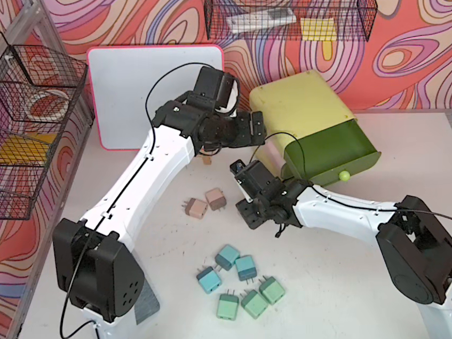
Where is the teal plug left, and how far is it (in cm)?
(207, 277), 87.6 cm
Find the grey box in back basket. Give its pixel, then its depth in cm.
(272, 16), 89.9 cm
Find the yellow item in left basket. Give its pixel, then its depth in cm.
(13, 149), 72.7 cm
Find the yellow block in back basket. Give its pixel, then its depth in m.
(327, 26), 0.919 m
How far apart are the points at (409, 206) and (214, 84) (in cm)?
34.9
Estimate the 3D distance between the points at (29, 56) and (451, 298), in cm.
102.0
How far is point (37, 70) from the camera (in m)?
0.985
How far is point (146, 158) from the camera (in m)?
0.535
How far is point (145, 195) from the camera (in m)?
0.509
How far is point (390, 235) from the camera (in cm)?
52.7
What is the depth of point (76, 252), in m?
0.511
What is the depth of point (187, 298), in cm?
86.9
